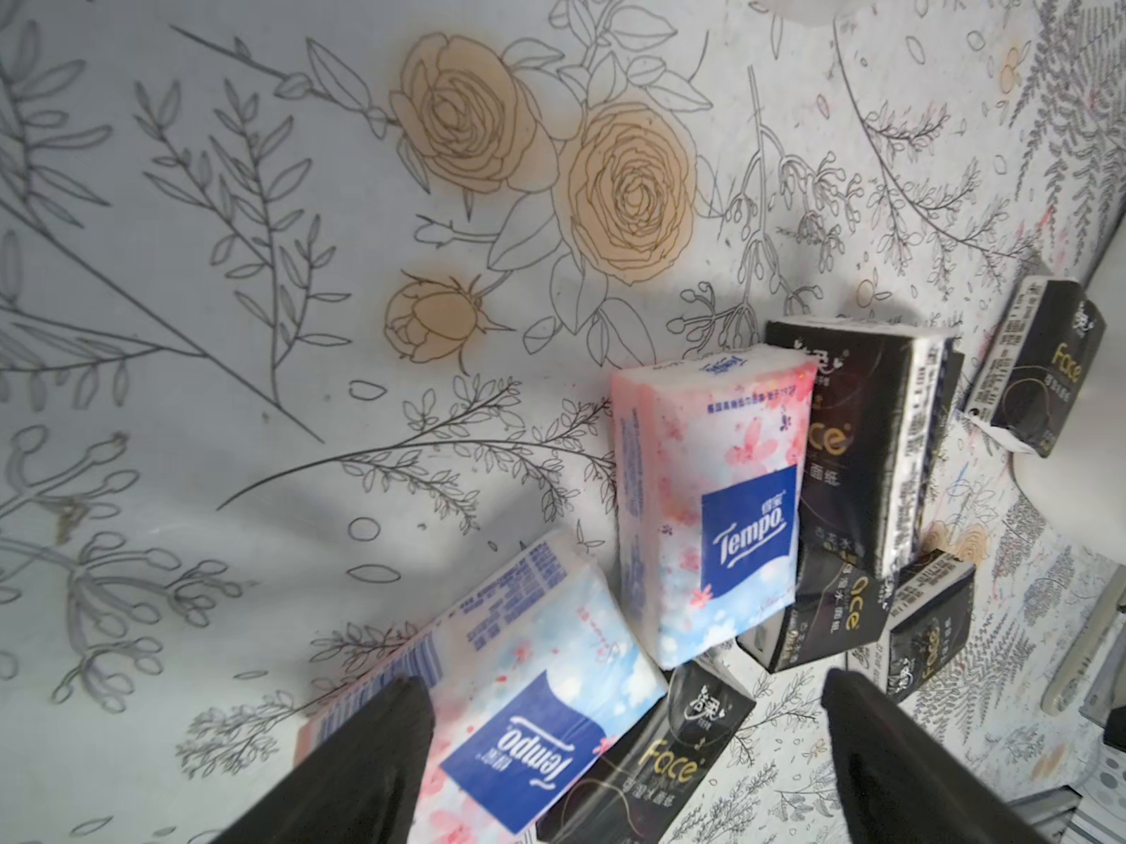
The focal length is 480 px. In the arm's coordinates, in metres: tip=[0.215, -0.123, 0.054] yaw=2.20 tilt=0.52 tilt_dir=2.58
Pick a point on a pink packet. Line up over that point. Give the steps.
Pink packet: at (540, 700)
Spot straight below the gripper: (578, 632)
Gap right in the image: about -0.010 m
Gap up in the image: about -0.012 m
Image right, in the arm's axes = (cos(yaw), sin(yaw)) = (cos(2.20), sin(2.20)) = (-0.589, 0.808)
Image up, in the arm's axes = (-sin(yaw), cos(yaw)) = (-0.808, -0.589)
Move = gap right * image right + gap up * image up = -0.010 * (-0.589, 0.808) + (-0.012) * (-0.808, -0.589) = (0.016, -0.001) m
Target = tip + move = (0.215, -0.123) + (0.016, -0.001) = (0.231, -0.124) m
Length of the move = sqrt(0.016^2 + (-0.001)^2) = 0.016 m
Already lined up (within 0.02 m)? 0.016 < 0.02, so yes
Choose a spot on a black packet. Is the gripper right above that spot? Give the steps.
Black packet: at (665, 761)
Spot straight below the gripper: (578, 632)
Gap right in the image: about 0.029 m
Gap up in the image: about -0.057 m
Image right, in the arm's axes = (cos(yaw), sin(yaw)) = (cos(2.20), sin(2.20)) = (-0.589, 0.808)
Image up, in the arm's axes = (-sin(yaw), cos(yaw)) = (-0.808, -0.589)
Move = gap right * image right + gap up * image up = 0.029 * (-0.589, 0.808) + (-0.057) * (-0.808, -0.589) = (0.029, 0.057) m
Target = tip + move = (0.215, -0.123) + (0.029, 0.057) = (0.244, -0.066) m
Length of the move = sqrt(0.029^2 + 0.057^2) = 0.064 m
Lined up (within 0.02 m)? 0.064 >= 0.02, so no
